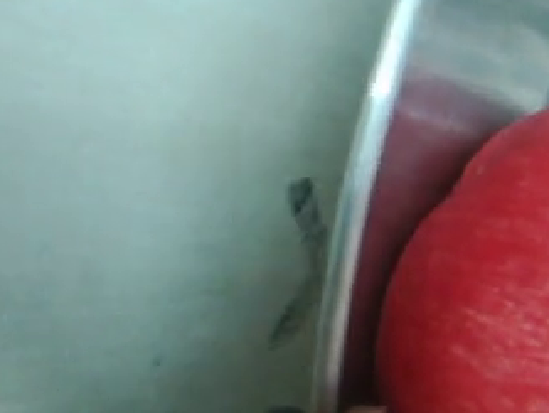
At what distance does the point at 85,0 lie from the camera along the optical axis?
0.153 metres

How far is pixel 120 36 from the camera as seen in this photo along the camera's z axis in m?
0.158

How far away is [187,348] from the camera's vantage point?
166mm

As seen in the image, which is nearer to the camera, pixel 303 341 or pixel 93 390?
pixel 93 390

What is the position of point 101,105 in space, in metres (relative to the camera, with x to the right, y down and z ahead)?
(-0.031, -0.018, 0.154)

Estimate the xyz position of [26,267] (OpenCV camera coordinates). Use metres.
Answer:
(-0.042, 0.010, 0.142)

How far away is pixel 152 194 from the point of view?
161 mm

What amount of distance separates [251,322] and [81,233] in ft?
0.149

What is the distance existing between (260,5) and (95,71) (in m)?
0.047

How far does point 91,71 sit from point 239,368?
68 mm

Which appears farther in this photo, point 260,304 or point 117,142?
point 260,304

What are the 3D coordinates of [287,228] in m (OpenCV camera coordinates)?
(0.003, 0.005, 0.187)

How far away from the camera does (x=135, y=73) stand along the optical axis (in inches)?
6.30

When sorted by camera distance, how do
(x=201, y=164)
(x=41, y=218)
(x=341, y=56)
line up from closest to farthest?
(x=41, y=218)
(x=201, y=164)
(x=341, y=56)

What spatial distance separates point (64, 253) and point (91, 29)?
0.041m

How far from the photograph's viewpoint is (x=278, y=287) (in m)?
0.185

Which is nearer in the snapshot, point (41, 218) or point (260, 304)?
point (41, 218)

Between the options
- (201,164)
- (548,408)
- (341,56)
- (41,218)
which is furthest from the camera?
(341,56)

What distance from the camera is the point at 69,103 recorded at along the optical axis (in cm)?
15.0

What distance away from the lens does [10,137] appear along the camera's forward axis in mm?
141

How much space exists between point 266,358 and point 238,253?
2.5cm

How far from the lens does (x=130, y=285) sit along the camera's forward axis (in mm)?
157

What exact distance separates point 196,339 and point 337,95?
7.0cm
